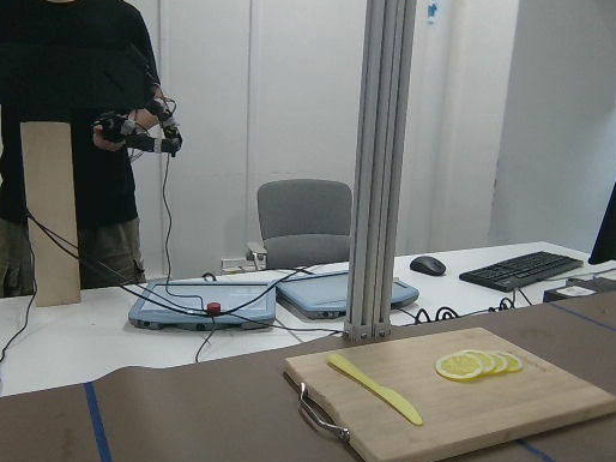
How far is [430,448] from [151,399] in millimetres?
319

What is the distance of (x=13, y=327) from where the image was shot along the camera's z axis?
1.098 metres

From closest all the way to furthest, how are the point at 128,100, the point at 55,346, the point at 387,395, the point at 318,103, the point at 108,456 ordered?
1. the point at 108,456
2. the point at 387,395
3. the point at 55,346
4. the point at 128,100
5. the point at 318,103

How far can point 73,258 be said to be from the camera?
1216 mm

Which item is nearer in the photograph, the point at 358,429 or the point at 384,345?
the point at 358,429

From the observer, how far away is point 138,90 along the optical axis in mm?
1206

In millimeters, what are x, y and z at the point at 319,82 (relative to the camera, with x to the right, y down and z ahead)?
(57, -746, 2834)

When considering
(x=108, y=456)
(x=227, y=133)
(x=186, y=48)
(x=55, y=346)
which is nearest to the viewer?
(x=108, y=456)

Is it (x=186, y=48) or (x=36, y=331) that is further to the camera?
(x=186, y=48)

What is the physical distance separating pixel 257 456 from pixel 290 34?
96.63 inches

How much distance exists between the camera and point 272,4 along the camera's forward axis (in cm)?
263.2

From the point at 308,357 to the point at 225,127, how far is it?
2081 millimetres

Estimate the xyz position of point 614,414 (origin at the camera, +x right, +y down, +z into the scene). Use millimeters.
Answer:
(357, 214, 647)

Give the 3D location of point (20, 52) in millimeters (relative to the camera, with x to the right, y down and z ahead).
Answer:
(-564, -351, 1097)

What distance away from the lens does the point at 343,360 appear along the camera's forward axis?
27.61 inches

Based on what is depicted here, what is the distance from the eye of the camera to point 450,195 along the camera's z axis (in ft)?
9.317

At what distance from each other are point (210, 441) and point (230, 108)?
225.0 centimetres

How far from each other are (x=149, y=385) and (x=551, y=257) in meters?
1.388

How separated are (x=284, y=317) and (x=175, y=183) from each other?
1.580 m

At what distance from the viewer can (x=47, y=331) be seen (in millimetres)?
1078

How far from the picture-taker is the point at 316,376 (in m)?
0.675

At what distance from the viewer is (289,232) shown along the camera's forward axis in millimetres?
2496

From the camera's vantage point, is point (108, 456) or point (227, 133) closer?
point (108, 456)
